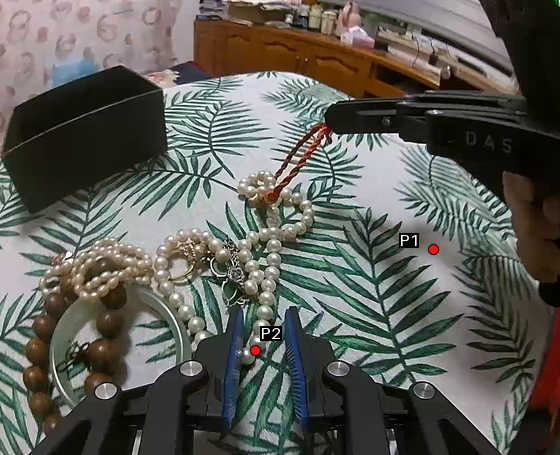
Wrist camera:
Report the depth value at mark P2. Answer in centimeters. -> 11.8
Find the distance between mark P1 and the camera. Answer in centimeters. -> 18.2
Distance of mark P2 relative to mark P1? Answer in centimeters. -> 14.4
